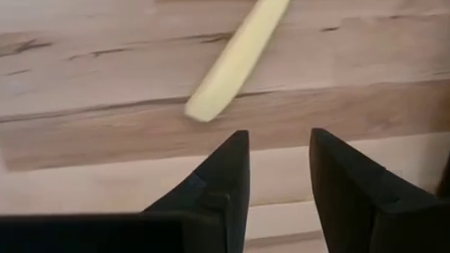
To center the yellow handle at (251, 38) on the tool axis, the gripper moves seven millimetres left and seventeen millimetres up.
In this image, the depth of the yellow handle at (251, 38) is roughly one hundred seventy-eight millimetres.
